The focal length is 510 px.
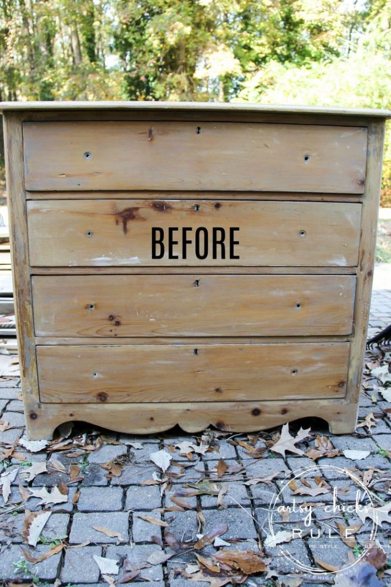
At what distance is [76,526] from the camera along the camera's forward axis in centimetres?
196

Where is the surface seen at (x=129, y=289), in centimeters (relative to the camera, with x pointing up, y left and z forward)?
(2, 32, 243)

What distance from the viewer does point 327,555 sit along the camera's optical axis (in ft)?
5.93

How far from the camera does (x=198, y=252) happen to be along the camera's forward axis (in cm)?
241

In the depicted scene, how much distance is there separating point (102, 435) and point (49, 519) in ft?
2.21

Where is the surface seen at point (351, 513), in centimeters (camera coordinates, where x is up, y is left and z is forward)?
(-88, -62, 203)

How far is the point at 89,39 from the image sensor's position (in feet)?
43.9

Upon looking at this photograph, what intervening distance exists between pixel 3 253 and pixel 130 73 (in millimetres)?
9922

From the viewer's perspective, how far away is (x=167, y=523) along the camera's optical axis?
198 centimetres

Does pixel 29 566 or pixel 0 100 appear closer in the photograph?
pixel 29 566

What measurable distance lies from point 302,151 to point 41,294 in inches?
55.2

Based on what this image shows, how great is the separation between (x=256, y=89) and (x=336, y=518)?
1153cm

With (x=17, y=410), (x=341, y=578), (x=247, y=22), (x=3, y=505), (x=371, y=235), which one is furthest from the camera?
(x=247, y=22)

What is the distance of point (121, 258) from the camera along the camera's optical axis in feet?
7.83

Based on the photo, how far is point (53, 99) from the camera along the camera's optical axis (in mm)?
13797

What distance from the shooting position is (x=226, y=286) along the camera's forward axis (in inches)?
96.6

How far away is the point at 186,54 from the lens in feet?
39.9

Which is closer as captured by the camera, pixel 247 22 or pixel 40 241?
pixel 40 241

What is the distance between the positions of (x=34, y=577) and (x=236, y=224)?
5.34 feet

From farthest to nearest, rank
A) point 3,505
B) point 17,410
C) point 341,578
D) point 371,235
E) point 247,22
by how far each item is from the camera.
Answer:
point 247,22
point 17,410
point 371,235
point 3,505
point 341,578

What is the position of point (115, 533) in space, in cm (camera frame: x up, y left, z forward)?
(-91, 30, 192)

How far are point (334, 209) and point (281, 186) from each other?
0.28 meters

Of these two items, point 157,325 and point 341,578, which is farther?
point 157,325
